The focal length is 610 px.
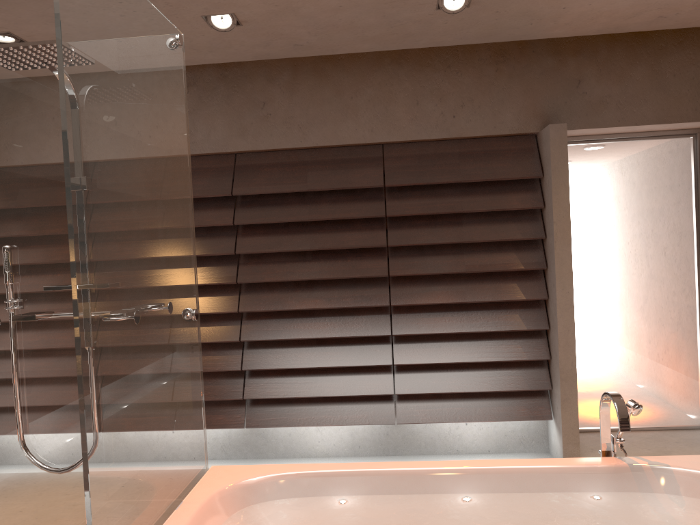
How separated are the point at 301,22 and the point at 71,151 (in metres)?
1.92

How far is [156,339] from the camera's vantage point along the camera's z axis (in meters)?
1.96

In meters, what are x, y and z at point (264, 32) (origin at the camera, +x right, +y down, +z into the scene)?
(-0.46, -1.22, 3.22)

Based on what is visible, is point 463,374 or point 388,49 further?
point 463,374

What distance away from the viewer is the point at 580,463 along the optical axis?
2.23 meters

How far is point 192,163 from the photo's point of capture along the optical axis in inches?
159

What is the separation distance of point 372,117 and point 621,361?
234 cm

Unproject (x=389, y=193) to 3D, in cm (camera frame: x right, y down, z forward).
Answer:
(26, -45, 390)

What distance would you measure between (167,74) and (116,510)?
57.0 inches

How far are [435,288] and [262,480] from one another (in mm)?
1936

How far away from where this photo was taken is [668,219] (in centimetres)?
404

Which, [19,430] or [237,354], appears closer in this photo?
[19,430]

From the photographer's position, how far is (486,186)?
3.85 metres

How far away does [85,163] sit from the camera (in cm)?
156

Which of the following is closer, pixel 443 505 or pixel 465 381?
pixel 443 505

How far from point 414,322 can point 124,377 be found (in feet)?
7.86

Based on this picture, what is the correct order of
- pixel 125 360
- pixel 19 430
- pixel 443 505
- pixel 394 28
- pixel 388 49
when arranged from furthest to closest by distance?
pixel 388 49 → pixel 394 28 → pixel 19 430 → pixel 443 505 → pixel 125 360

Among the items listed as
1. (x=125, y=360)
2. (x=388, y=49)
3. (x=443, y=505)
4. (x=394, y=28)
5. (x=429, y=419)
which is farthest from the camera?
(x=429, y=419)

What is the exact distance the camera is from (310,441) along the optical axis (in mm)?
4091

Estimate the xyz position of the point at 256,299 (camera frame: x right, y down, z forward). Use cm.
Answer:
(-61, 24, 395)

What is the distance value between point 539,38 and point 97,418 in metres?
3.15

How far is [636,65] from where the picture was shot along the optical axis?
3.76 m

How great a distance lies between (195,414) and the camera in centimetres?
229
